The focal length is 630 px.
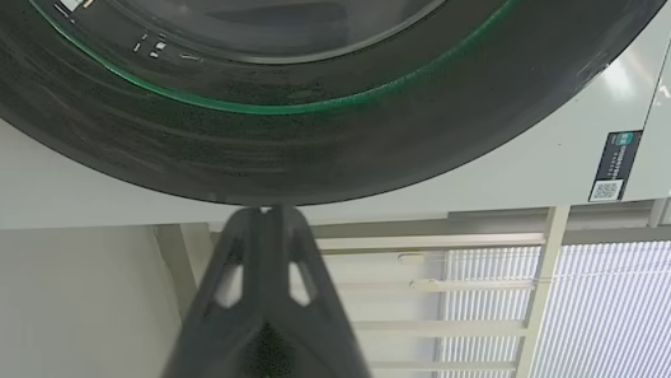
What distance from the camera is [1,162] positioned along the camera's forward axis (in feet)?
1.428

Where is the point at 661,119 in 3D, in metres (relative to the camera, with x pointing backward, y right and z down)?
(-0.450, 0.225, -0.049)

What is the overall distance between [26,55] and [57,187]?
0.457ft

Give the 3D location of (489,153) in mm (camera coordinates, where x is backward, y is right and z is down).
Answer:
(-403, 97, -22)

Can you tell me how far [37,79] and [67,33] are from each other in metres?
0.034

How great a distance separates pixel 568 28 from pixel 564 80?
0.030m

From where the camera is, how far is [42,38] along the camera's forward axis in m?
0.338

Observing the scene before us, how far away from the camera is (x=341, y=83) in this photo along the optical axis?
0.379m

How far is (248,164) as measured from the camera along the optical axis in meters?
0.396

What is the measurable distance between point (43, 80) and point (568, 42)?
0.995 feet

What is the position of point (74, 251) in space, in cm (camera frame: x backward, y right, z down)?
(-116.1, -50.0, 12.4)

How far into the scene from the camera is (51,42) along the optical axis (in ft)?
1.115

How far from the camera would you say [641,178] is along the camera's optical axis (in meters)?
0.482

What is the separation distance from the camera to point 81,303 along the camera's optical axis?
1.193 meters

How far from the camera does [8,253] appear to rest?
90.8 cm

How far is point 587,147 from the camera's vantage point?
456mm

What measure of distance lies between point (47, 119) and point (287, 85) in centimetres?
15.1

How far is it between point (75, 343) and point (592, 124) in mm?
1039
